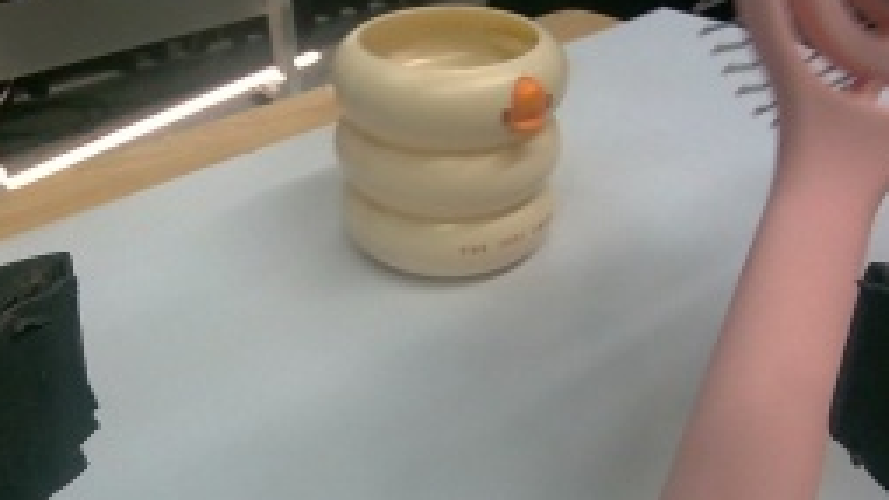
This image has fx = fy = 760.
Question: If the pink plastic slotted hairbrush were slid straight up to the top edge of the photo, would it still be in the right half?
A) no
B) yes
Answer: B

Question: If you were aiming the camera, would you swing it right or left to put the pink plastic slotted hairbrush dead centre?
A) left
B) right
Answer: B

